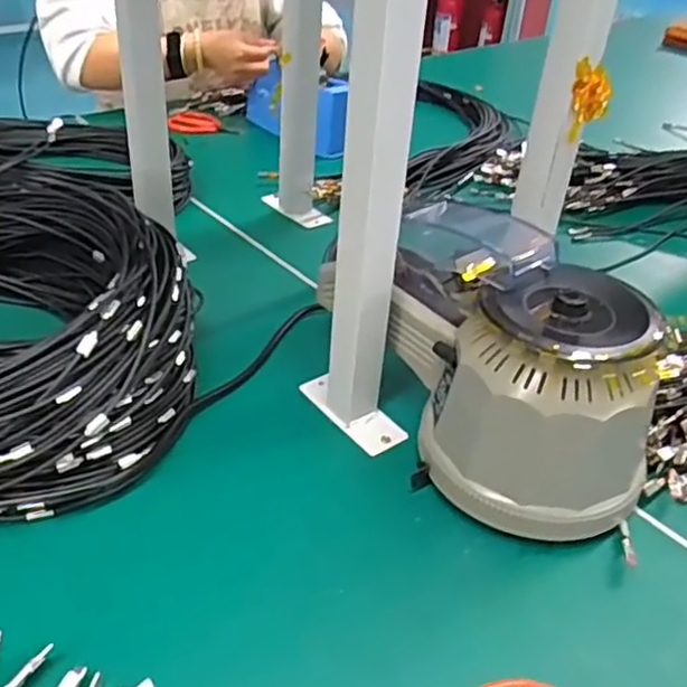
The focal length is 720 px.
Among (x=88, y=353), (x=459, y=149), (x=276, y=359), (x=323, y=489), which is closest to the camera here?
(x=88, y=353)

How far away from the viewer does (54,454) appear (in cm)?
47.7

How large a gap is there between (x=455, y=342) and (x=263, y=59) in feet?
2.436

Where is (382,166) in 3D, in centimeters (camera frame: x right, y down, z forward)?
(2.4, -11.1, 44.7)

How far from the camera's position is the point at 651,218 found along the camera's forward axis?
919 millimetres

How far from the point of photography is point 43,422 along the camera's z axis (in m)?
0.471

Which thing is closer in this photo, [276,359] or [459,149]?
[276,359]

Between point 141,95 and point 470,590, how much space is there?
1.777 feet

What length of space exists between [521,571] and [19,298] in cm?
52.0

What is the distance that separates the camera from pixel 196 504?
506 millimetres

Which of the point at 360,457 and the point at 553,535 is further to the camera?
the point at 360,457

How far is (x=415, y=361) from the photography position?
0.557 m

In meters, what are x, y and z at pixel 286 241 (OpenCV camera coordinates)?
(-0.065, -0.118, 0.824)

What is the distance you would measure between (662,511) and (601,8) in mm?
364

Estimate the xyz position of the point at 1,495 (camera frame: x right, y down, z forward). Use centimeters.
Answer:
(-23.3, 10.3, 48.8)

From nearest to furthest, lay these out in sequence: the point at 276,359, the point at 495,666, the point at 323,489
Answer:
1. the point at 495,666
2. the point at 323,489
3. the point at 276,359

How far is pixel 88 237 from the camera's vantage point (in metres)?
0.636

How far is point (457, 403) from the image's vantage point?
494mm

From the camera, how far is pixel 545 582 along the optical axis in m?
0.470

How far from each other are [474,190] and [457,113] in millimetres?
391

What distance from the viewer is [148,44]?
0.672m

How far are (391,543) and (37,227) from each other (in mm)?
444

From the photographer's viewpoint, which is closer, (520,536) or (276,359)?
(520,536)
